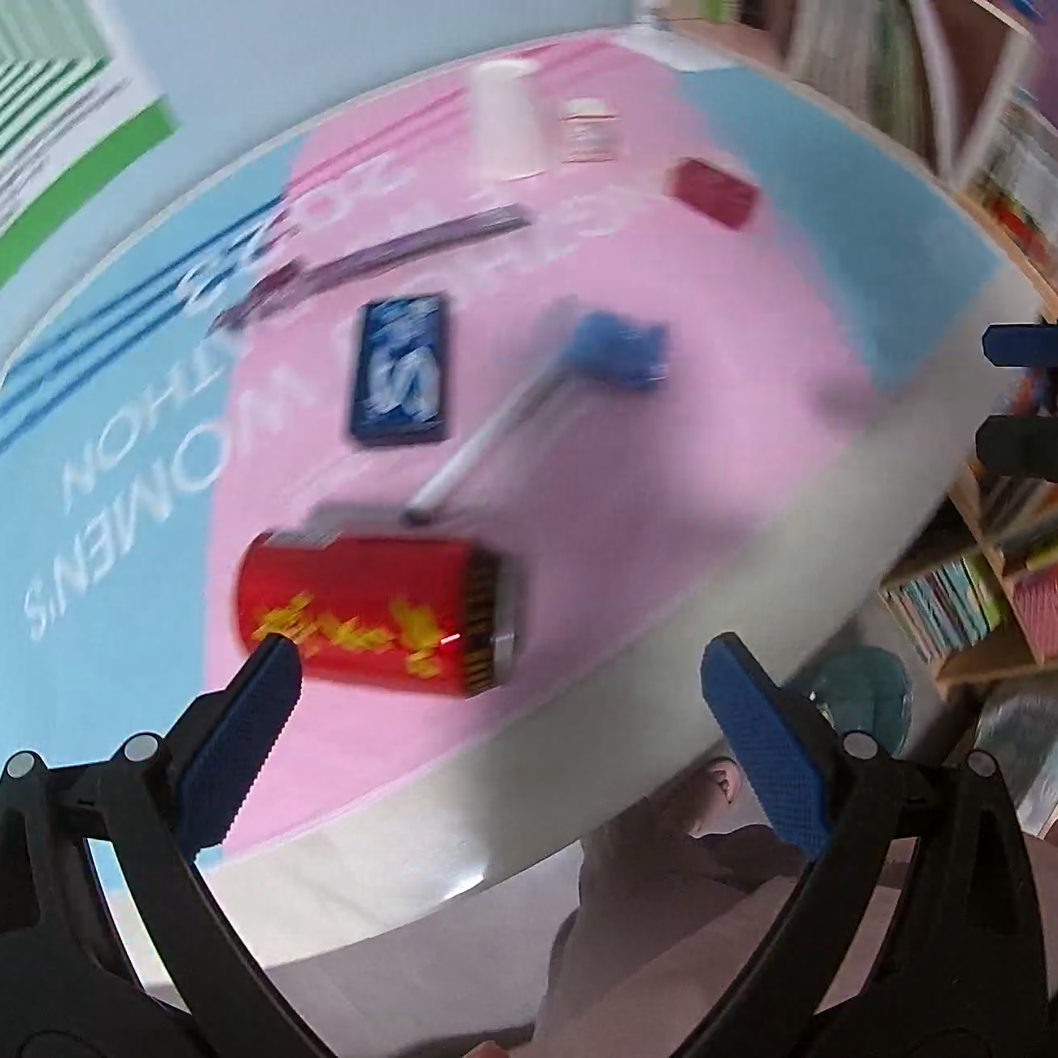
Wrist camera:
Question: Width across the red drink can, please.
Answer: 59 millimetres

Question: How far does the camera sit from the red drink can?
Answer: 168 millimetres

